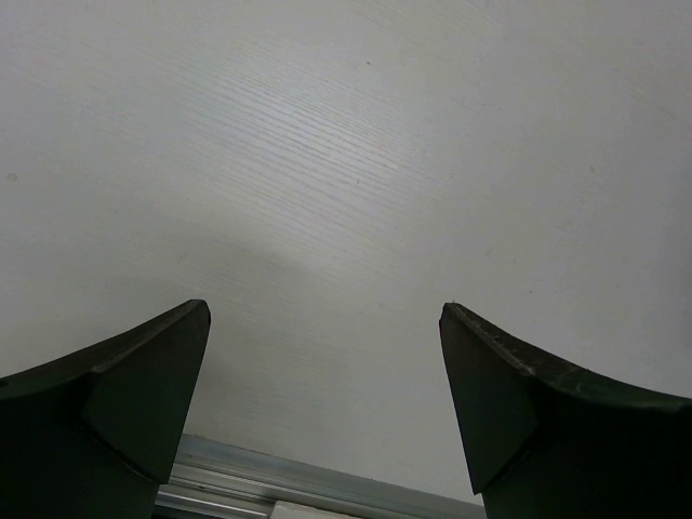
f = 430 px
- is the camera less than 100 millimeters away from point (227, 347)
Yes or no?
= No.
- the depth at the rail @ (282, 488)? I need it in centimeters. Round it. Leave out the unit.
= 32
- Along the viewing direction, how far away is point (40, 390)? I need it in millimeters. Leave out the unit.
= 70
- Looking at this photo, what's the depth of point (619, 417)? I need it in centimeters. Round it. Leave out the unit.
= 6
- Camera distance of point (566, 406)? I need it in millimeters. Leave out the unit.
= 68
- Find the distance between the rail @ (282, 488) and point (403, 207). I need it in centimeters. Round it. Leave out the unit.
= 23
